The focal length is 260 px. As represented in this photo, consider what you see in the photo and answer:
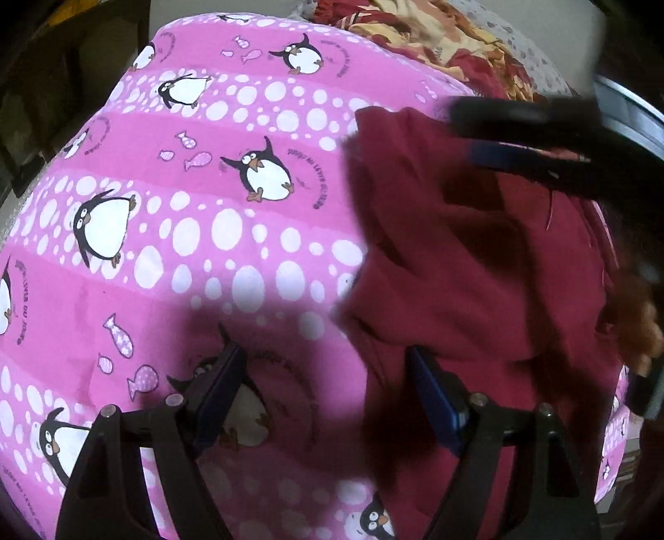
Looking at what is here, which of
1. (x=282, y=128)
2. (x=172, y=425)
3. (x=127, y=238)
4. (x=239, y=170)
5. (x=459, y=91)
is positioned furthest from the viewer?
(x=459, y=91)

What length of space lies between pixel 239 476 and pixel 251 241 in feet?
0.411

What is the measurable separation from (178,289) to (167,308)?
0.012 meters

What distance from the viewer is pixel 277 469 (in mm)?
96

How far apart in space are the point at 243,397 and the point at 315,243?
9.4 centimetres

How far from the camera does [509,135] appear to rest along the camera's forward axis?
66 mm

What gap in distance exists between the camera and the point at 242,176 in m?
0.150

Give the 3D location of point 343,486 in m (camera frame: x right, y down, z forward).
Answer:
(0.008, 0.106, 0.098)

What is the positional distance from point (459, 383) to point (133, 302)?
15.7 cm

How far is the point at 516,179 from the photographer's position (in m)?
0.197

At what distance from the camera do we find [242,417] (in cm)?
10.3

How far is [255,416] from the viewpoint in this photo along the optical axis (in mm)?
105

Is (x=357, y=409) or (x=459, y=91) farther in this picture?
(x=459, y=91)

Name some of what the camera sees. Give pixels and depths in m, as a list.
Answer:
- pink penguin-print blanket (187, 233): 0.127 m

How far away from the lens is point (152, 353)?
0.101 metres

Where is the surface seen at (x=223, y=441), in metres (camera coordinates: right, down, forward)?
(-0.049, 0.077, 0.096)

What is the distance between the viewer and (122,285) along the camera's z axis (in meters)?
0.106

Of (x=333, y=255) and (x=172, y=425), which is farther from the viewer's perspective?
(x=333, y=255)
